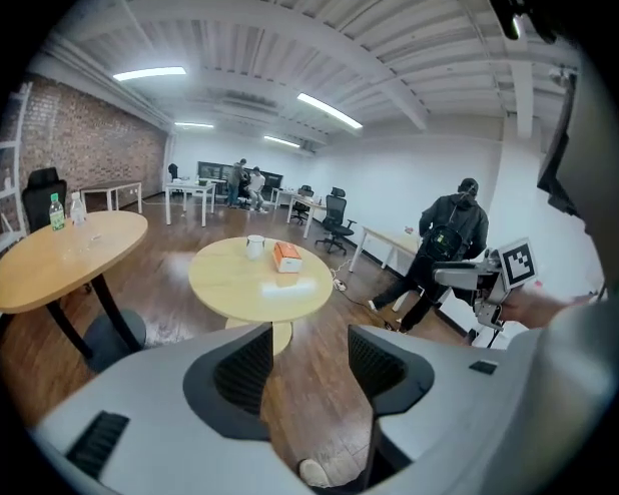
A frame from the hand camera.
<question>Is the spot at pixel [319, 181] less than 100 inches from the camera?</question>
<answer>no</answer>
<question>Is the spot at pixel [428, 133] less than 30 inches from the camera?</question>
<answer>no</answer>
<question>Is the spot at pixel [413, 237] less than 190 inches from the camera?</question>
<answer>yes</answer>
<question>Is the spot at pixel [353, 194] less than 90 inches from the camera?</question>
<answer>no</answer>
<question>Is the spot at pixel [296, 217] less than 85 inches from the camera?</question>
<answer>no</answer>
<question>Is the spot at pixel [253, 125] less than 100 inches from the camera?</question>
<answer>no</answer>
